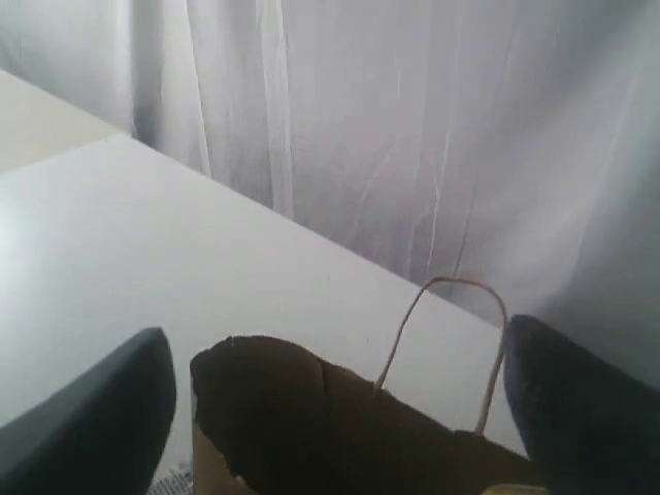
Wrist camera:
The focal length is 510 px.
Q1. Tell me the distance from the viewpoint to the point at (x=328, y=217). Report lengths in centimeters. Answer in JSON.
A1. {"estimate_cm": 98}

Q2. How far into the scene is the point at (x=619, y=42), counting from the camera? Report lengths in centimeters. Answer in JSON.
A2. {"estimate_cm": 53}

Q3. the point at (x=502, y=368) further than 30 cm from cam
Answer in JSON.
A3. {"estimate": true}

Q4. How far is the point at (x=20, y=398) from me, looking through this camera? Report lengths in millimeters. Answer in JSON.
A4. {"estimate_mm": 587}

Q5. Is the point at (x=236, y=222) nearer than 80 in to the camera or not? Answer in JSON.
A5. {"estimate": true}

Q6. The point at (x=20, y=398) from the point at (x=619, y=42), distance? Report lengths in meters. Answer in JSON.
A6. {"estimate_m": 0.76}

